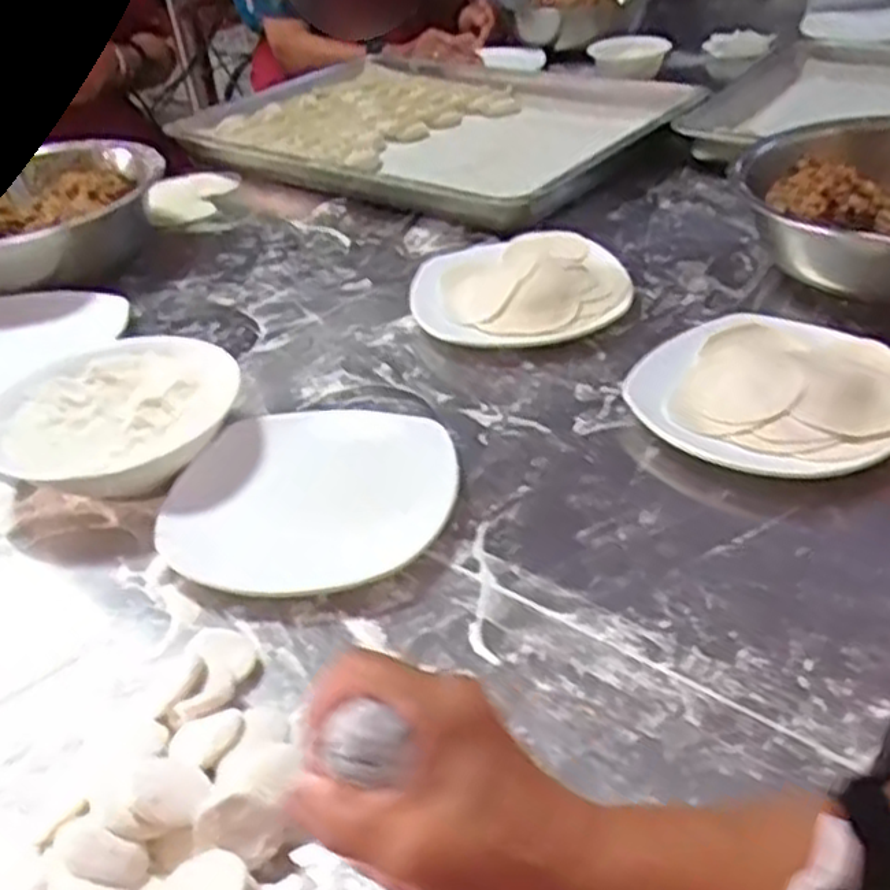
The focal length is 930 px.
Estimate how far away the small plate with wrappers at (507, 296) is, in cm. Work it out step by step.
Edges: (415, 322), (626, 268)
True size ~ 18.5 cm
Apparent size = sqrt((626 - 415)**2 + (322 - 268)**2) = 218 px
Distance = focal length * true size / apparent size = 930 * 18.5 / 218 = 78.9 cm
